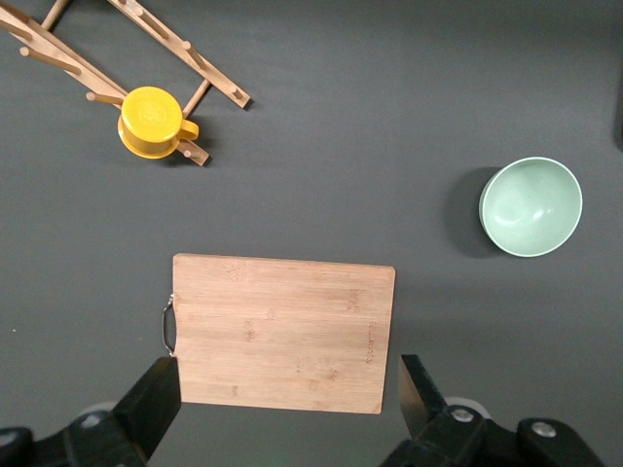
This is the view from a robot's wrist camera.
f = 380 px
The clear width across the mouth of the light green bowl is 12 cm.
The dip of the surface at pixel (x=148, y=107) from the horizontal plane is 27°.
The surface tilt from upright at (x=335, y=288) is 89°.
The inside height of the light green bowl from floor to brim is 5 cm.
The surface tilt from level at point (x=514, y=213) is 5°.
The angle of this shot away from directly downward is 8°.
